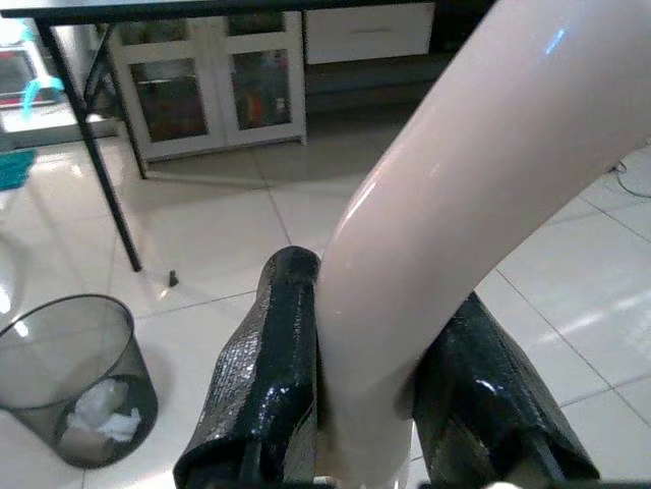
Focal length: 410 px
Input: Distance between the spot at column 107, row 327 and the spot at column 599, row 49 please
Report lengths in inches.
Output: 35.4 inches
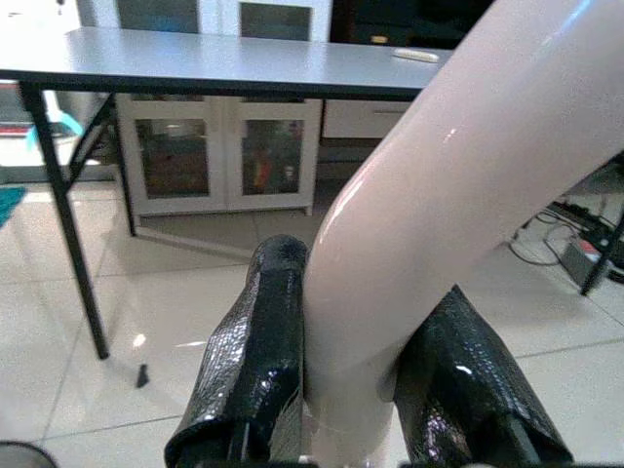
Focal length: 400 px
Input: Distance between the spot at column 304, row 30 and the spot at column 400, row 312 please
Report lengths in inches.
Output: 49.0 inches
